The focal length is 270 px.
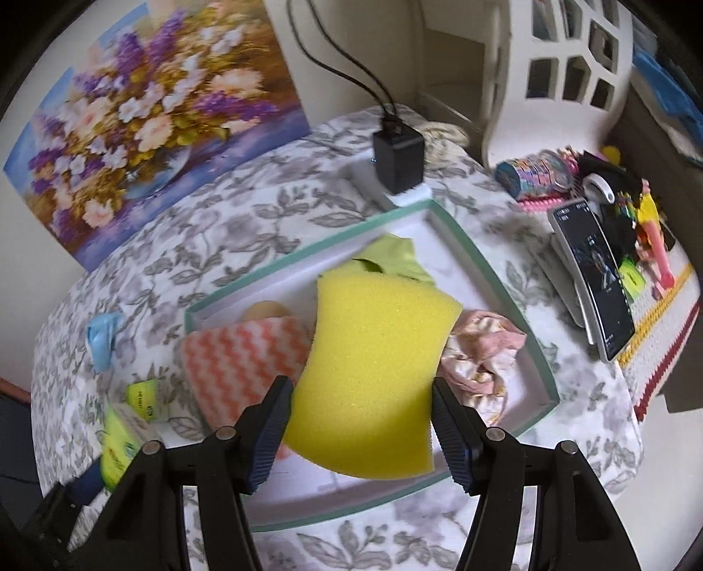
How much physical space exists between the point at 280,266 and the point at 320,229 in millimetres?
72

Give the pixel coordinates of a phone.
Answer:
(597, 281)

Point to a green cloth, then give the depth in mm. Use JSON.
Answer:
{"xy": [393, 259], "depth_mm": 196}

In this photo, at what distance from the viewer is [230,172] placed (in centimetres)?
38.8

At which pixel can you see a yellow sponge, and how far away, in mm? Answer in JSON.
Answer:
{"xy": [374, 342], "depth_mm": 118}

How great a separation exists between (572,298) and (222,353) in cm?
32.3

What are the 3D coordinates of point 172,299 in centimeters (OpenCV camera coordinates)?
(-24.3, -1.3, 29.8)

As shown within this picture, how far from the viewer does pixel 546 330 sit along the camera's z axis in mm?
212

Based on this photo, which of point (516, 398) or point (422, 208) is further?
point (422, 208)

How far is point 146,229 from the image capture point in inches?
15.06

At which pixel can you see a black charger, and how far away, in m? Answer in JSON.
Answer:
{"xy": [398, 157], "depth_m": 0.216}

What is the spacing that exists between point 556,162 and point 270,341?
0.445 metres

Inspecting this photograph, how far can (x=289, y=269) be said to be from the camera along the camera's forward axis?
0.872ft

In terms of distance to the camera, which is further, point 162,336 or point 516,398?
point 162,336

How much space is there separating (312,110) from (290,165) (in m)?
0.144

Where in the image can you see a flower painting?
[153, 114]

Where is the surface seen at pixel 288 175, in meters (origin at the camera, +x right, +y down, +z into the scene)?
(-0.098, -0.196, 0.350)

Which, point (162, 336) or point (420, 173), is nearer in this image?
point (420, 173)

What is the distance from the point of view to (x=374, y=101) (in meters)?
0.415

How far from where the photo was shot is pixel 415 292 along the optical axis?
127 millimetres

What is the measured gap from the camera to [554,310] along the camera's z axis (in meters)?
0.217

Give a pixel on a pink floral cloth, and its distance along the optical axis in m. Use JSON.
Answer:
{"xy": [480, 350], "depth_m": 0.180}

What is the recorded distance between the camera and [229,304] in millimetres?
270
